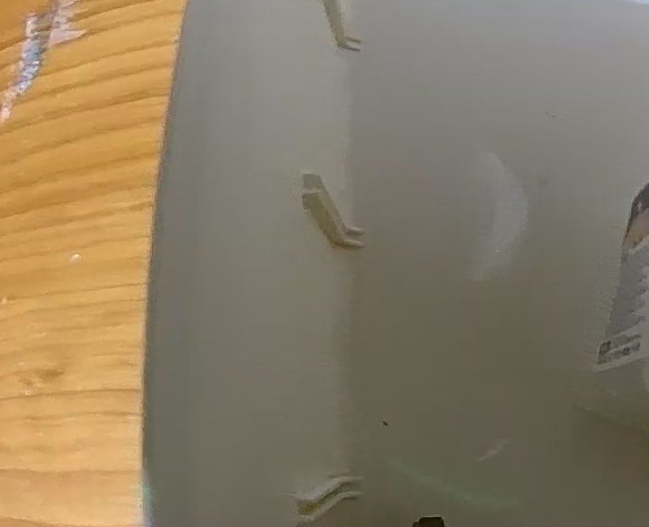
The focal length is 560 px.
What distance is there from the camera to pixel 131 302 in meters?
0.146

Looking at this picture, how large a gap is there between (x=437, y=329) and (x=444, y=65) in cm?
7.5

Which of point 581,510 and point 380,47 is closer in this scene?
point 581,510

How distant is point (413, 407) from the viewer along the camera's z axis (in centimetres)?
12.6

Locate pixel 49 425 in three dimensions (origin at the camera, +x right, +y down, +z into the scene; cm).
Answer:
(-7.9, 4.2, 14.1)

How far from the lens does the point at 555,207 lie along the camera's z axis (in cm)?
13.4

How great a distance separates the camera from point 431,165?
14.1 centimetres

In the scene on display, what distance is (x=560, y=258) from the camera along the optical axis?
0.130 metres

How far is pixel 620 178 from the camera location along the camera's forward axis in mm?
133

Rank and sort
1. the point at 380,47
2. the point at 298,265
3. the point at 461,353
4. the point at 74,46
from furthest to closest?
the point at 74,46 > the point at 380,47 > the point at 461,353 > the point at 298,265

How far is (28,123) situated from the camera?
17.0cm

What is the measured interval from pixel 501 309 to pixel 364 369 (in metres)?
0.036

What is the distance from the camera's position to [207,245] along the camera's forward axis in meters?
0.068

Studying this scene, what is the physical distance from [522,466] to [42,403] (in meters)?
0.131

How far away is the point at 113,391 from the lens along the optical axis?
0.140 metres

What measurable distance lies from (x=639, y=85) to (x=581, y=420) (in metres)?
0.098

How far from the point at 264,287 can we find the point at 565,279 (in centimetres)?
8.0

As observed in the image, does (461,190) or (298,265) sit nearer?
(298,265)

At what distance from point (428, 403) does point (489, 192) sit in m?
0.055

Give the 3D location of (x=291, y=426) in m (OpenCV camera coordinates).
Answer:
(-0.006, 0.028, 0.093)

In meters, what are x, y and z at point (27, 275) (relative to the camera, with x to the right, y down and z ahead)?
(-0.090, -0.001, 0.154)

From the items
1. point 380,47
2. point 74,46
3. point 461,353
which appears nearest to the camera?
point 461,353
